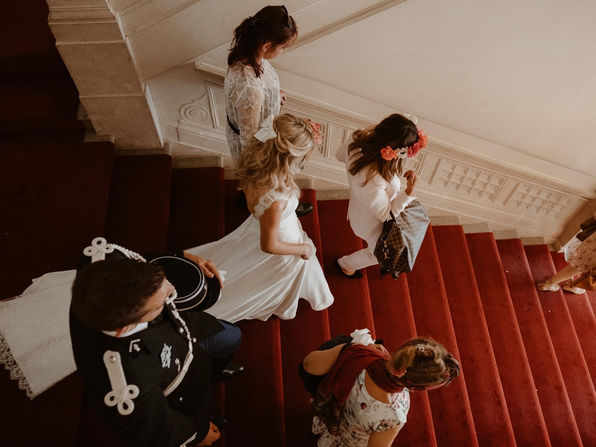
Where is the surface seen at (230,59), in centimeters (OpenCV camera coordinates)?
(-42, -103, 250)

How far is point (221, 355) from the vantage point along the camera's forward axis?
234cm

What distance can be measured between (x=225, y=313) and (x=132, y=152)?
65.4 inches

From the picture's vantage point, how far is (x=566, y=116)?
359 centimetres

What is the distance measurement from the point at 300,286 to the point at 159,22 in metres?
2.02

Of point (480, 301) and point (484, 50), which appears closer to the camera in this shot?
point (484, 50)

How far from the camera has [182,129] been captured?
3.40 m

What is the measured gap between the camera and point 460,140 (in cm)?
374

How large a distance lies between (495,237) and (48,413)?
4.45 metres

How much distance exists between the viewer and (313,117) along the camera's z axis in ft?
11.3

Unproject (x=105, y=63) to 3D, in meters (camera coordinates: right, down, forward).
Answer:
(-1.33, -1.10, 2.70)

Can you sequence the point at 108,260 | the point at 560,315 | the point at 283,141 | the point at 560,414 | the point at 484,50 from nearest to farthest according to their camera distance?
the point at 108,260 < the point at 283,141 < the point at 484,50 < the point at 560,414 < the point at 560,315

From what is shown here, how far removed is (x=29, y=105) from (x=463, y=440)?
13.9ft

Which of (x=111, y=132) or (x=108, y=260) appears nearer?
(x=108, y=260)

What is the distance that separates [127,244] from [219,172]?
101cm

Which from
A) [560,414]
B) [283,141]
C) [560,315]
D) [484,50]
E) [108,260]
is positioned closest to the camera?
[108,260]

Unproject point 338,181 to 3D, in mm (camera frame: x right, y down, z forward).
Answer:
(394, -409, 3912)

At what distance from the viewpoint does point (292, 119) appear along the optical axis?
2.21 m

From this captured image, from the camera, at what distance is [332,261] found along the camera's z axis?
351 centimetres

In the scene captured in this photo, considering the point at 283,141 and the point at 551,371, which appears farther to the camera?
the point at 551,371

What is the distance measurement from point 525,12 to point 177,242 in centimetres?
307

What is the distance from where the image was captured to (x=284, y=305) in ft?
9.54

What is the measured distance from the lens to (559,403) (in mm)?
3689
